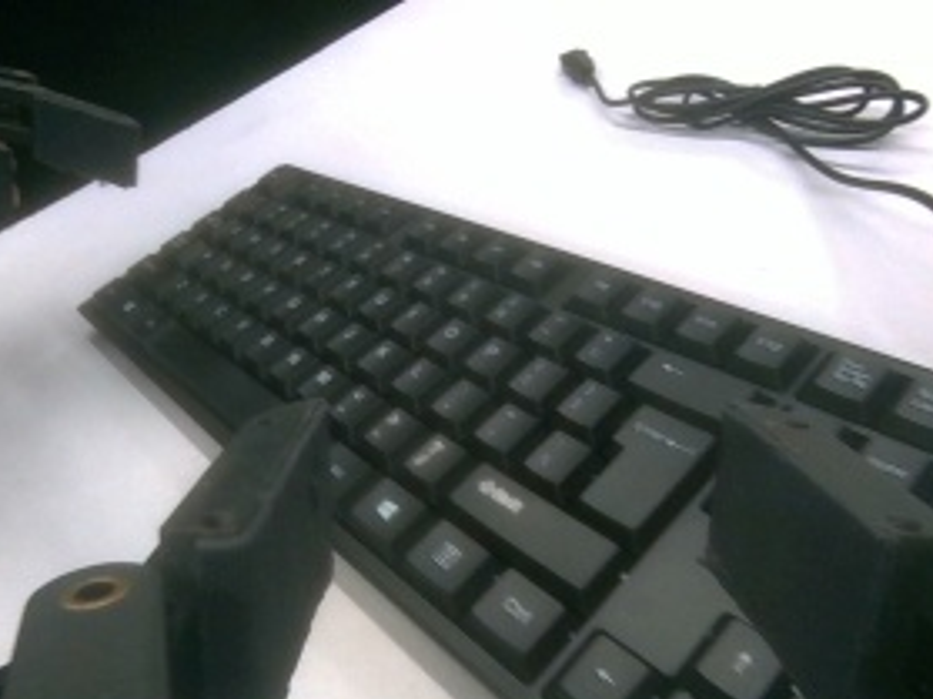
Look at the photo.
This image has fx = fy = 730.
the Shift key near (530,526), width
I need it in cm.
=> About 1.5 centimeters
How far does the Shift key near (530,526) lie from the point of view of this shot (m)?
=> About 0.174 meters
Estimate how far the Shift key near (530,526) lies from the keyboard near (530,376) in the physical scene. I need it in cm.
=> About 5.0 centimeters
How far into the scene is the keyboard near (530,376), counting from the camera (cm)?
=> About 20.7 centimeters
